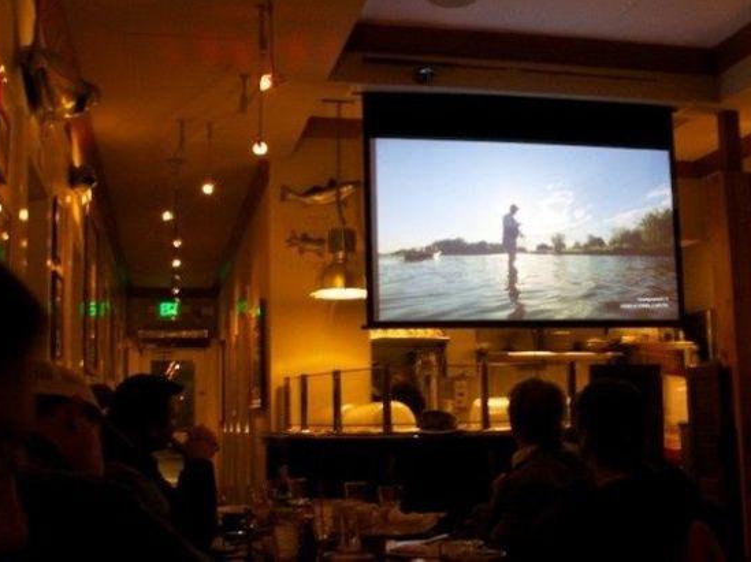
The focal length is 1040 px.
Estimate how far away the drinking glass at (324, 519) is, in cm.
312.3
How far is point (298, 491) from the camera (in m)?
3.886
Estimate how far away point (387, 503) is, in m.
3.414
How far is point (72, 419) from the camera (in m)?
1.803
